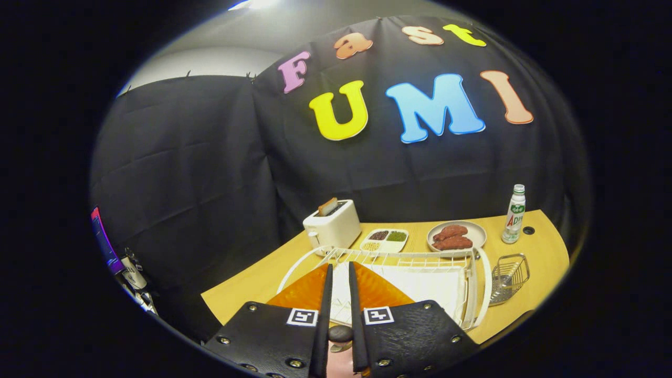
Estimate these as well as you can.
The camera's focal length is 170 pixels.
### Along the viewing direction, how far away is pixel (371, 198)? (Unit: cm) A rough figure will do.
80 cm

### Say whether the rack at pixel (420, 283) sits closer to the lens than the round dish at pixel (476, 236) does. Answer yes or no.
Yes

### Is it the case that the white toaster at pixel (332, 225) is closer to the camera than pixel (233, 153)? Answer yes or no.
Yes

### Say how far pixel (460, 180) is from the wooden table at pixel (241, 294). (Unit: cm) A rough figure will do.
93 cm

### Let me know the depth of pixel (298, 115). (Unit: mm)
865 mm

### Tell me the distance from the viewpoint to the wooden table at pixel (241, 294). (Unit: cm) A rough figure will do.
40 cm

